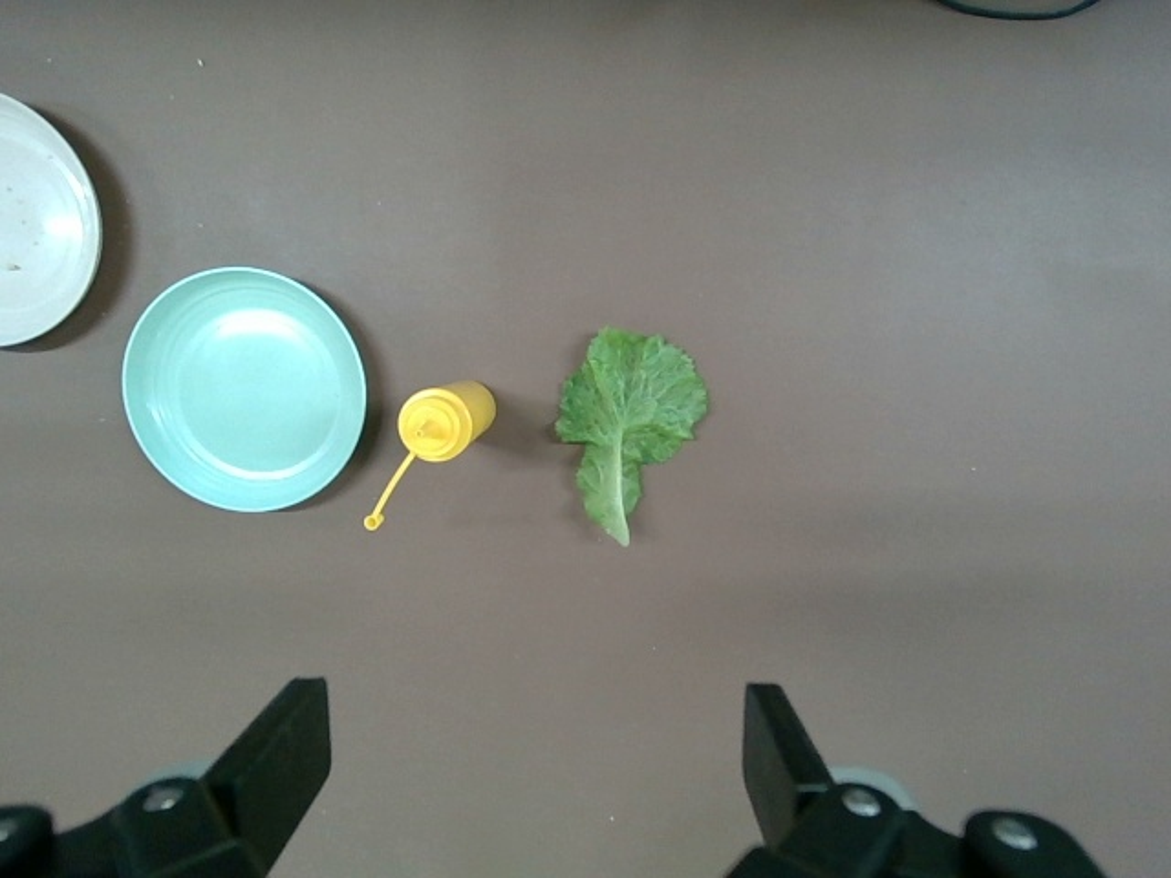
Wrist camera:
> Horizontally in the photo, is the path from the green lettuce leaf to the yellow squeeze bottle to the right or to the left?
left
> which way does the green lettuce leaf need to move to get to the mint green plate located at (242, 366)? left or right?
left
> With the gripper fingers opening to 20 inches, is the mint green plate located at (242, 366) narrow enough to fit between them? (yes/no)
Yes.
